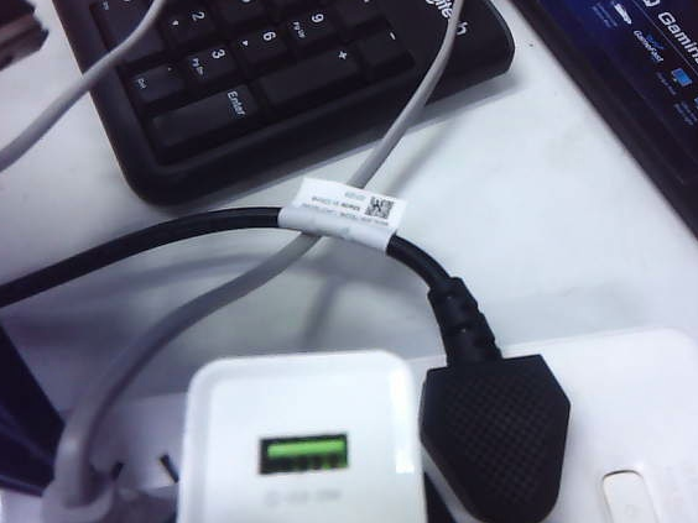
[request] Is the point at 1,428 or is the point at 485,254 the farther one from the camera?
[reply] The point at 485,254.
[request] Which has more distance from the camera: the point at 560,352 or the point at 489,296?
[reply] The point at 489,296.
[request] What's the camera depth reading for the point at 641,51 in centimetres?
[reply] 22.4 centimeters.
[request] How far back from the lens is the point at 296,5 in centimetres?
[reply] 21.1 centimeters.
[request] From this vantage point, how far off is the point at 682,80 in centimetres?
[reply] 21.8 centimeters.
